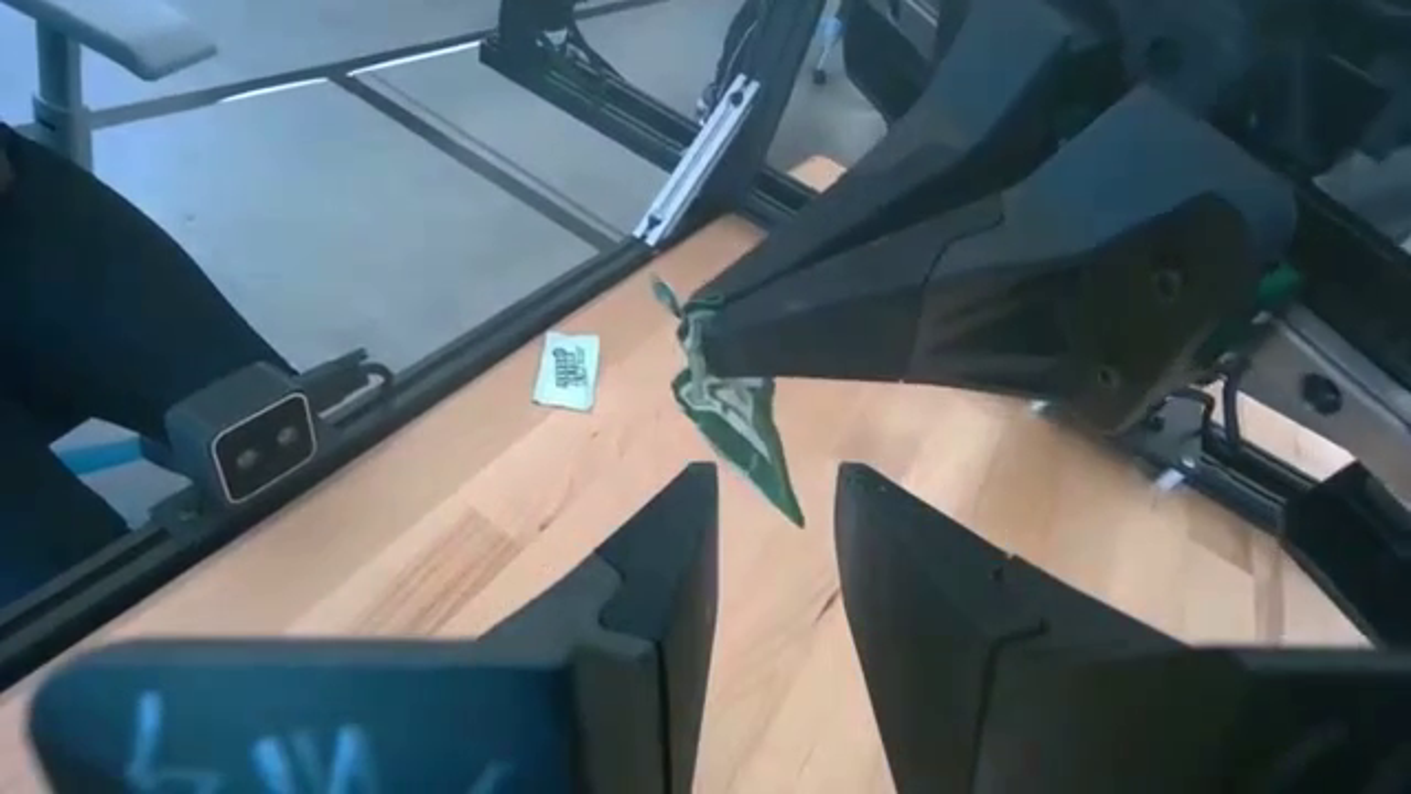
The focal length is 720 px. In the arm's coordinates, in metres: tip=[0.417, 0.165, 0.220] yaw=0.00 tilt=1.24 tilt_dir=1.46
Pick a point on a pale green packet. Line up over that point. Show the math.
Pale green packet: pixel (739, 420)
Going straight down, the gripper lands: below the image
Gap right in the image: about -0.004 m
Gap up in the image: about 0.019 m
Image right, in the arm's axes = (cos(yaw), sin(yaw)) = (cos(0.00), sin(0.00)) = (1.000, 0.000)
Image up, in the arm's axes = (-sin(yaw), cos(yaw)) = (0.000, 1.000)
Move = gap right * image right + gap up * image up = -0.004 * (1.000, 0.000) + 0.019 * (0.000, 1.000) = (-0.004, 0.019) m
Goal = tip + move = (0.417, 0.165) + (-0.004, 0.019) = (0.413, 0.184) m
Distance to move = sqrt((-0.004)^2 + 0.019^2) = 0.019 m
Already lined up (within 0.02 m)? 0.019 < 0.02, so yes
